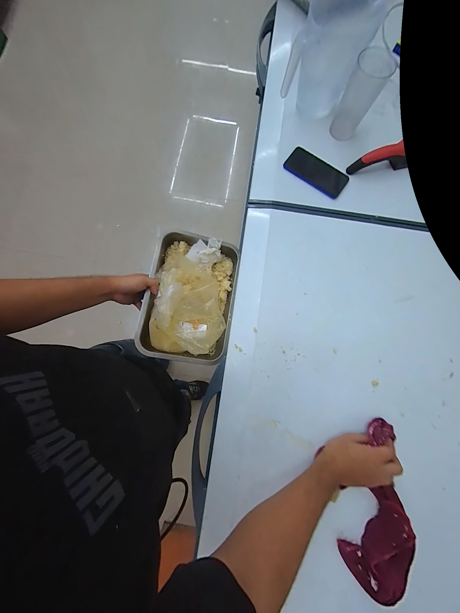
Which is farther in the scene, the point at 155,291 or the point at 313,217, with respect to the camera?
the point at 313,217

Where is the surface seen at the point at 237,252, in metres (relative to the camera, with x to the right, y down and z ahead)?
(0.019, -0.142, 0.574)

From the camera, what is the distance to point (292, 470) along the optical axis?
42.7 centimetres

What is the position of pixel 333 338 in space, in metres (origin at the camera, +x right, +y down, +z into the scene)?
(0.236, 0.073, 0.496)

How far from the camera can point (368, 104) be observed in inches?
20.74

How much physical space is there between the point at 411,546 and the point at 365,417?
21.7 cm

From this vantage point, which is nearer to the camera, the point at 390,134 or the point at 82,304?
the point at 82,304

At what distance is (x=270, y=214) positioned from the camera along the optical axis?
557 mm

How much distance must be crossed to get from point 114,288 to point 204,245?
0.755 ft

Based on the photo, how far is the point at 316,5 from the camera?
0.459 metres

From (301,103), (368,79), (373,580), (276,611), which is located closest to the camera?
(276,611)

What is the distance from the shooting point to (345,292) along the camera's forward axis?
51.7 cm

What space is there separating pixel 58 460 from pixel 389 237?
2.349 feet

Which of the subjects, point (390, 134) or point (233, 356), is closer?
point (233, 356)

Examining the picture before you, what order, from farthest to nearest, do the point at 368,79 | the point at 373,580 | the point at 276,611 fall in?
the point at 368,79, the point at 373,580, the point at 276,611

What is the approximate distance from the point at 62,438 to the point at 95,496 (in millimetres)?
57

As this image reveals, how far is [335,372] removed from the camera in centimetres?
47.6

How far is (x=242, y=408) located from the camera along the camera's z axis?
0.471 metres

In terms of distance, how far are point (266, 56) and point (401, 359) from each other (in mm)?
977

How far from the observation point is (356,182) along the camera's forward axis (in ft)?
1.882

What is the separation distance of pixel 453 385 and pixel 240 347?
48.2 centimetres

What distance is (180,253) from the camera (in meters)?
0.561

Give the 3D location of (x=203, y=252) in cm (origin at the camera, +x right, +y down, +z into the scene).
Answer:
(-6.7, -13.6, 54.8)
